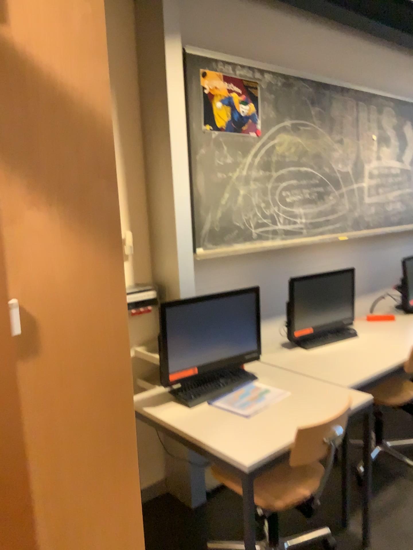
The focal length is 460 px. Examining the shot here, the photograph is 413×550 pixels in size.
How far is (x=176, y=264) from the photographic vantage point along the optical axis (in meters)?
2.37

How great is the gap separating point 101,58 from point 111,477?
3.58 ft

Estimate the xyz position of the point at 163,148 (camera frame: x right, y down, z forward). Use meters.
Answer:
(-0.21, -0.60, 2.31)

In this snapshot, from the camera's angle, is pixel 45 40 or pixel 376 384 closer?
pixel 45 40

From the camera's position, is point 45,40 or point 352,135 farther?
point 352,135

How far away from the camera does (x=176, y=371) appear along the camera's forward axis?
2.12 m

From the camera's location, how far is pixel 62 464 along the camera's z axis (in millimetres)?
1146

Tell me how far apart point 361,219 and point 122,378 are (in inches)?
104

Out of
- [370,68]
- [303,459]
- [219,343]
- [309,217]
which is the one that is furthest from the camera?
[370,68]

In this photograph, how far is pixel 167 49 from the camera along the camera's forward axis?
2242 mm

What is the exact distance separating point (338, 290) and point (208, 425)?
146cm

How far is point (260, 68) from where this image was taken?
2641mm

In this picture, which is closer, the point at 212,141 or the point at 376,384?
the point at 212,141

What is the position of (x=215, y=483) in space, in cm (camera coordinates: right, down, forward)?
(5, 122, 262)

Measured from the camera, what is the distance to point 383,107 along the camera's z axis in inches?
138

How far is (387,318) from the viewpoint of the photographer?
10.7ft

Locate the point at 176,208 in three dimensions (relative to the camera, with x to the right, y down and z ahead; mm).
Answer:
(-147, -305, 2322)

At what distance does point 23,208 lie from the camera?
103 cm

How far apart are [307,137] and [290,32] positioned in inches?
32.0

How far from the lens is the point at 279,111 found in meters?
2.75

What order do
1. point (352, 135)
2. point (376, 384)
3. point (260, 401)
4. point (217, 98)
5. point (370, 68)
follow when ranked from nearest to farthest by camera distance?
point (260, 401) → point (217, 98) → point (376, 384) → point (352, 135) → point (370, 68)

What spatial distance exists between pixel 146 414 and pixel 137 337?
0.62m

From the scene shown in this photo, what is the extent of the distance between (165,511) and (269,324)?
132 centimetres
